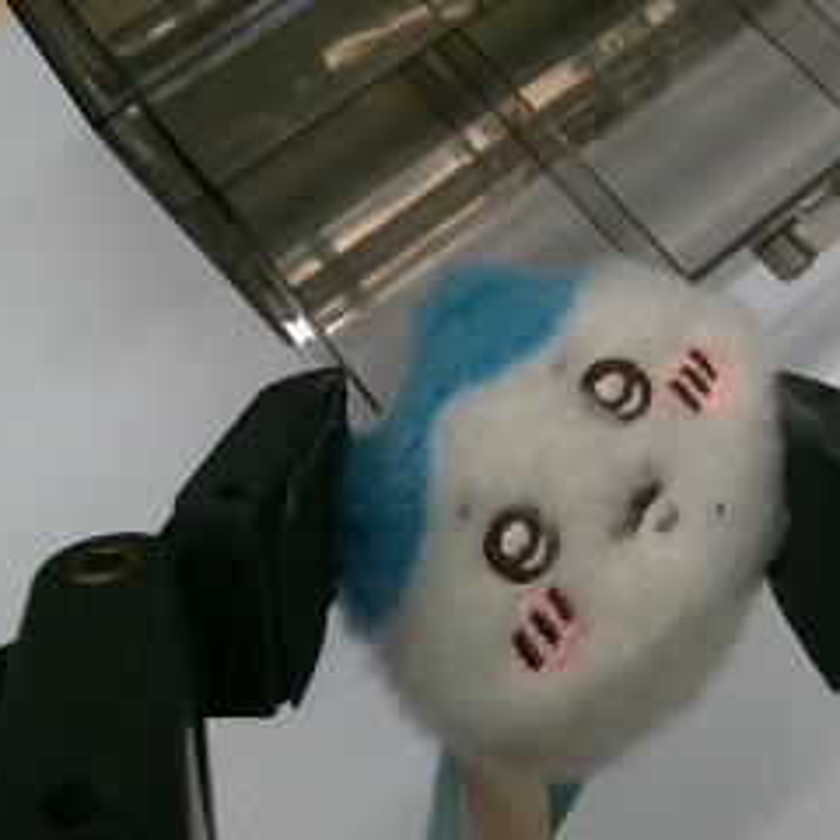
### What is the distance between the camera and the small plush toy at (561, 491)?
The camera is 7.4 cm from the small plush toy at (561, 491).

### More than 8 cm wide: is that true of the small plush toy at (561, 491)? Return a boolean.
false

